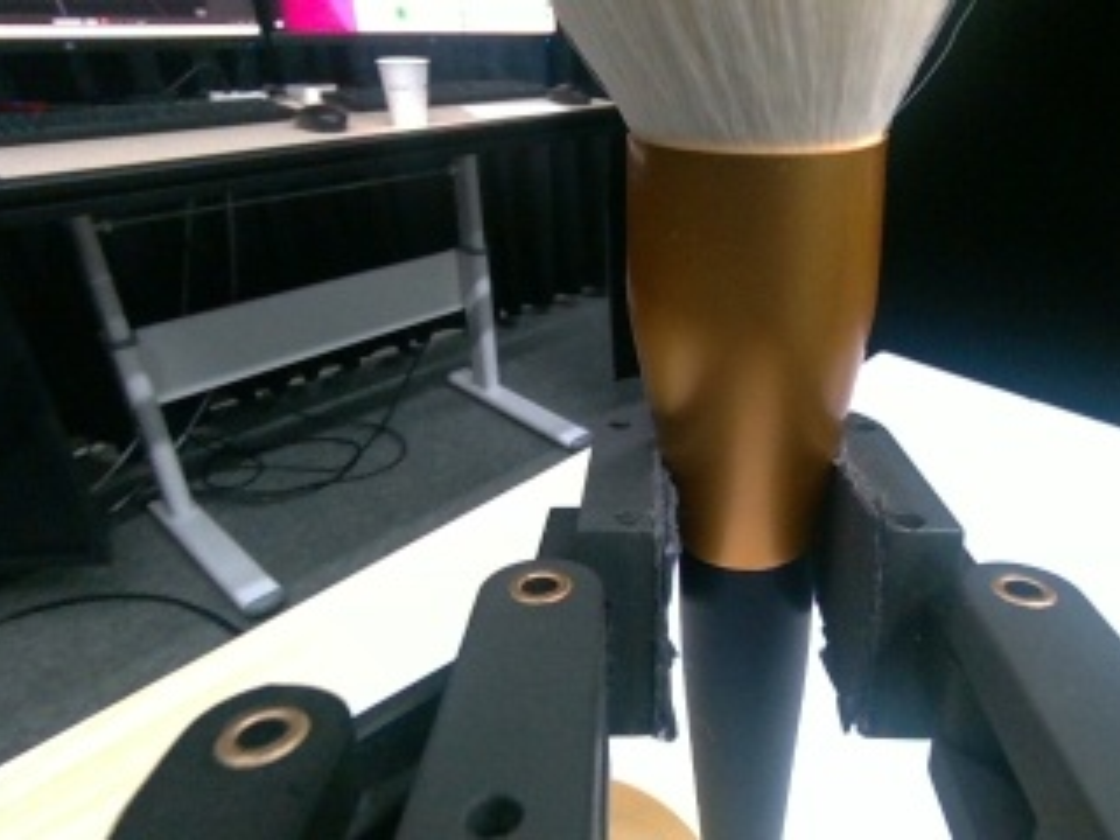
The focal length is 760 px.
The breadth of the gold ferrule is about 0.025 m.
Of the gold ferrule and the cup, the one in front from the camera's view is the gold ferrule.
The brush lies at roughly 0.063 m from the camera.
